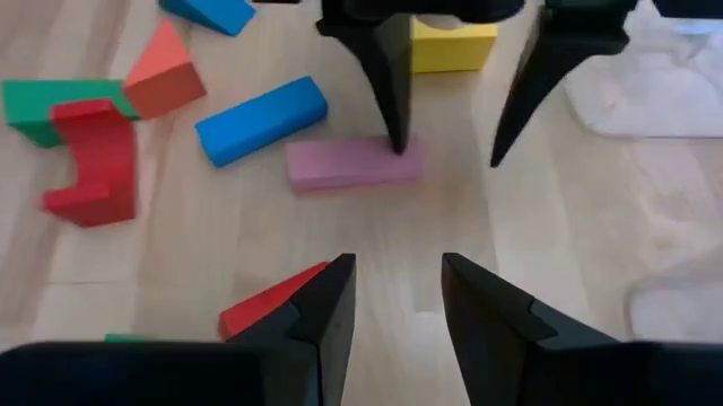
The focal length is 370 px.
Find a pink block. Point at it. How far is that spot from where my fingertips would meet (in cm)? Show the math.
Where the fingertips would meet: at (400, 266), depth ≈ 10.9 cm
Pink block: at (353, 161), depth ≈ 20.8 cm
Ahead = object depth − fingertip depth = 20.8 − 10.9 = 9.9 cm
Right of the fingertips ≈ -1.7 cm
Down from the fingertips ≈ -4.2 cm
Total distance = √(ahead² + right² + down²) = √(9.9² + (-1.7)² + (-4.2)²) = 10.9 cm
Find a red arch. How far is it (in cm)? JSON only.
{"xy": [97, 158], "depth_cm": 19.7}
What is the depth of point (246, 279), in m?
0.189
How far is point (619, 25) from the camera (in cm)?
12.5
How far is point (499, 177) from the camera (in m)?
0.219
